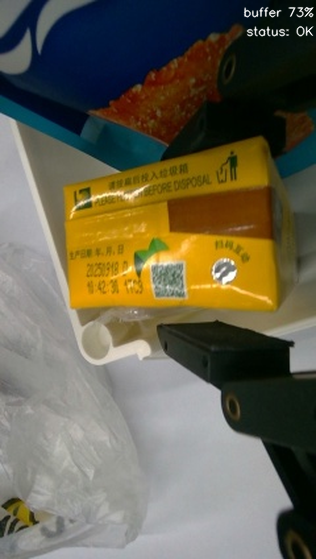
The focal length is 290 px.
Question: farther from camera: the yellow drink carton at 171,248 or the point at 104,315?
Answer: point at 104,315

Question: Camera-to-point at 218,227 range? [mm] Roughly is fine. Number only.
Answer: 66

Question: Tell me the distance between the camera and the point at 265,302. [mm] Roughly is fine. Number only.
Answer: 68

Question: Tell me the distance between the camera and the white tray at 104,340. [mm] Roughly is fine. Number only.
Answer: 126

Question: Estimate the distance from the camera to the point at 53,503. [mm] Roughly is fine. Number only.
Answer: 152

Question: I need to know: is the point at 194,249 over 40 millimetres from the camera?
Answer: yep

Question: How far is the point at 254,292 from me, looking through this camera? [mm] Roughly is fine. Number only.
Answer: 67

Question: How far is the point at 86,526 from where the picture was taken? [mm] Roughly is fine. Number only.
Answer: 202

